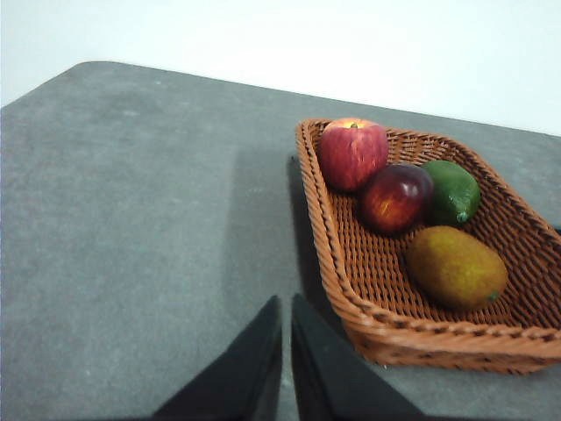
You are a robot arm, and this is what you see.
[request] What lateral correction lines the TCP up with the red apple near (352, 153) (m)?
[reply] right: 0.060 metres
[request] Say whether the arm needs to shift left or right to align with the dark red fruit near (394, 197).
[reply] right
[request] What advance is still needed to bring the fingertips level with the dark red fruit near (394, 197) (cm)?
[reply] 20.8 centimetres
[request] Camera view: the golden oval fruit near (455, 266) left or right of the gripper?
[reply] right
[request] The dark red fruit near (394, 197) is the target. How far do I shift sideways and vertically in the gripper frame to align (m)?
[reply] right: 0.088 metres and down: 0.034 metres
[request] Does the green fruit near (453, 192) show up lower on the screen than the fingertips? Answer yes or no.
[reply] no
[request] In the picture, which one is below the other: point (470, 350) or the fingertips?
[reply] point (470, 350)
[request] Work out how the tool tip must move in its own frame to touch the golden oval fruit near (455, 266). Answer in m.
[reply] right: 0.110 metres, down: 0.055 metres and forward: 0.129 metres
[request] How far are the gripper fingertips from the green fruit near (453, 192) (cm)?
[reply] 27.9 centimetres
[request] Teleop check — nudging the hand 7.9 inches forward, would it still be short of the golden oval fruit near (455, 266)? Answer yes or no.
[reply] no
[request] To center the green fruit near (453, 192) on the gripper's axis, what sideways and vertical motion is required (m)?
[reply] right: 0.147 metres and down: 0.038 metres
